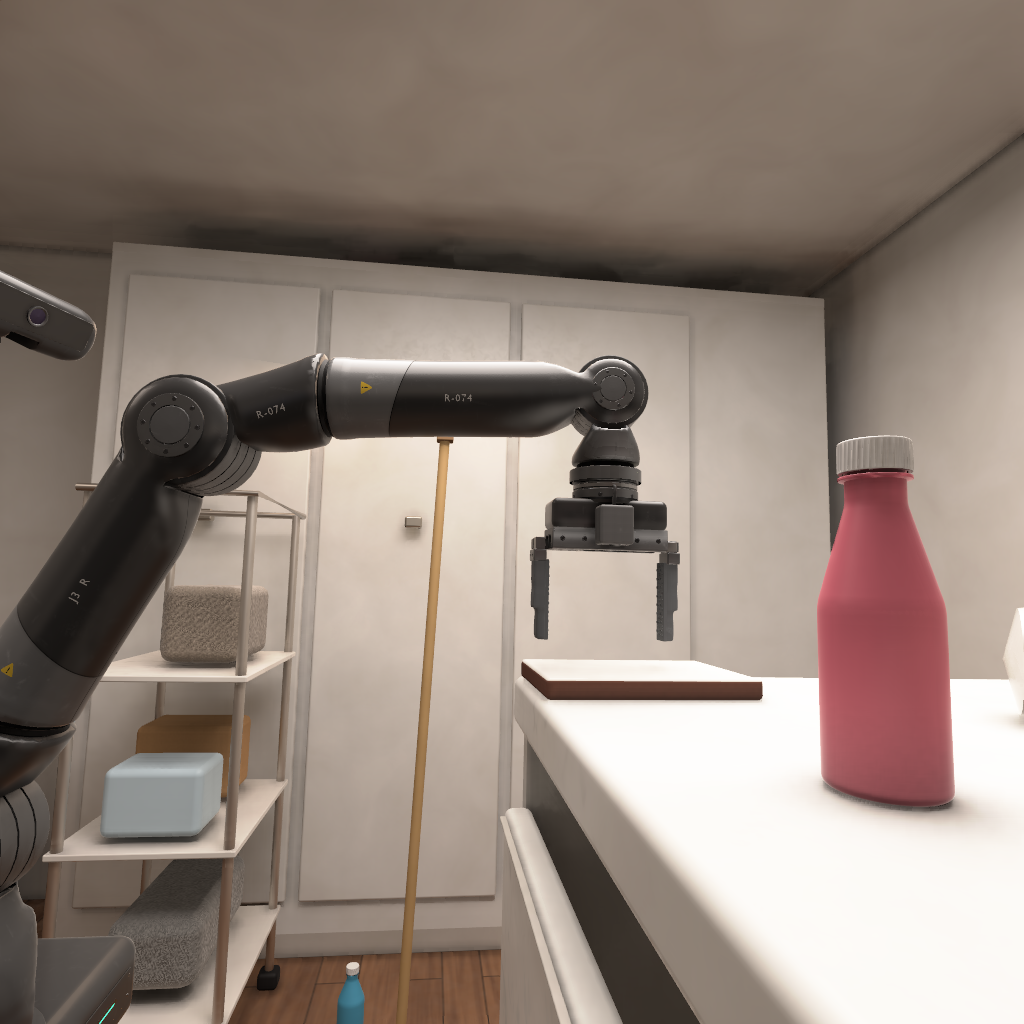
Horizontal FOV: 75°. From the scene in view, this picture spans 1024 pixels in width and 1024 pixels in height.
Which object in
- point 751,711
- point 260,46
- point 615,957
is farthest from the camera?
point 260,46

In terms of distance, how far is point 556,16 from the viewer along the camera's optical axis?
1590 millimetres

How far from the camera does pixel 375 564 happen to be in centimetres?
233.1

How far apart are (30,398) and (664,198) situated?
2621mm

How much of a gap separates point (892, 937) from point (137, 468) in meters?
0.62

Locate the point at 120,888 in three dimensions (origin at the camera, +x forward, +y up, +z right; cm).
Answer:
(212.9, -120.9, -125.7)

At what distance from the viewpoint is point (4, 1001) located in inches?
22.34

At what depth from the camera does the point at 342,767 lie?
224.8cm

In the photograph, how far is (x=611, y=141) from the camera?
6.667ft

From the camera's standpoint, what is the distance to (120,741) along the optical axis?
2.17m

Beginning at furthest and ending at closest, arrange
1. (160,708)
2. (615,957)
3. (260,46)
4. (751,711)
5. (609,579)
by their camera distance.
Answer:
(609,579) > (160,708) > (260,46) > (615,957) > (751,711)

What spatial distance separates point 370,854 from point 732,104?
2.57 m

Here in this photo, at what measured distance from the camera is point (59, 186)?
2342mm

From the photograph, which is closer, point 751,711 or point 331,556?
point 751,711

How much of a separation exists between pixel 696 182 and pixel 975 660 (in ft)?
5.82

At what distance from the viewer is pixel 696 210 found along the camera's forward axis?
2.39m

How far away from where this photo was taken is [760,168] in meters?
2.14

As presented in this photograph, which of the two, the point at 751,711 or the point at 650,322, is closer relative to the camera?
the point at 751,711

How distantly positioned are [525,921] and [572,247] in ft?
8.50

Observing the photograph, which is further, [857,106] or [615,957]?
[857,106]

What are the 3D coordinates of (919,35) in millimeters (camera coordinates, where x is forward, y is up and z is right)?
(1619, 1164, 995)

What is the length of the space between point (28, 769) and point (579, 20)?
1.84 m

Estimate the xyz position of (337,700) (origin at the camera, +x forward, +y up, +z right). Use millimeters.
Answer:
(2268, -645, -597)
